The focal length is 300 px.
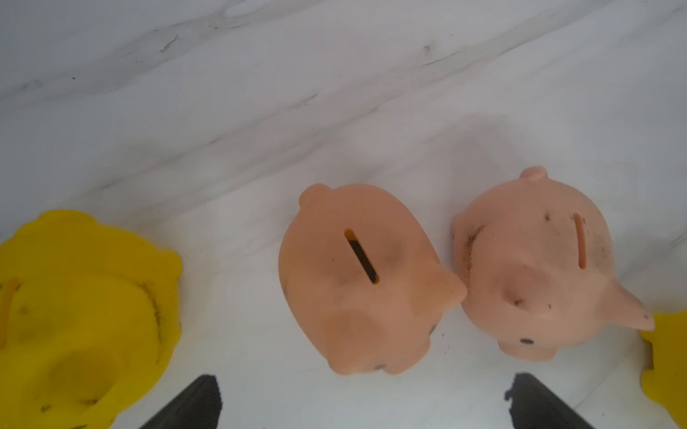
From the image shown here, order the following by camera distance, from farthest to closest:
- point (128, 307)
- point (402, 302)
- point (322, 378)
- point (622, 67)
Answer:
point (622, 67)
point (322, 378)
point (128, 307)
point (402, 302)

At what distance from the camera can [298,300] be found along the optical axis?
0.555 ft

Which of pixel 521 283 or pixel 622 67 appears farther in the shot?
pixel 622 67

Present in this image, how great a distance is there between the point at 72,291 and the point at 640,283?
43.2cm

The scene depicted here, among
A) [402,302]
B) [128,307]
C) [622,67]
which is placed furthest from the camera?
[622,67]

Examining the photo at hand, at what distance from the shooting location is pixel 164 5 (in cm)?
28.6

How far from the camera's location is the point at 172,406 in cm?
8.0

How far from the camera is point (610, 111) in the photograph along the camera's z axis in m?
0.290

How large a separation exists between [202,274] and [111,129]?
5.36 inches

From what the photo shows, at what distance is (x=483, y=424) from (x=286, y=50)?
350mm

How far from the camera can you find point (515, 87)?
11.39 inches

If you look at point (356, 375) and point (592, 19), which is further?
point (592, 19)

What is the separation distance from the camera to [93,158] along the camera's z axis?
26.5cm

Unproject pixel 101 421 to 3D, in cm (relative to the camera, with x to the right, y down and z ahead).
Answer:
(-12.9, 10.4, 17.2)

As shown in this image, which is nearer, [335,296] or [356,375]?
[335,296]

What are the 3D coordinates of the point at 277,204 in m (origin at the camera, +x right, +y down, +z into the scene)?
(-0.055, -0.008, 0.264)

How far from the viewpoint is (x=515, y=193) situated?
190 millimetres

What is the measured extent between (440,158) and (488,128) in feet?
0.186

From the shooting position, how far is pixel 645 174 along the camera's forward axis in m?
0.282

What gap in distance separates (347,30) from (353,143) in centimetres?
10.3

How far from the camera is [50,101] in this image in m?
0.270

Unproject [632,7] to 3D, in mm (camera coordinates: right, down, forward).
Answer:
(314, -210, 309)

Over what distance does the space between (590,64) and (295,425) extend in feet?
1.387
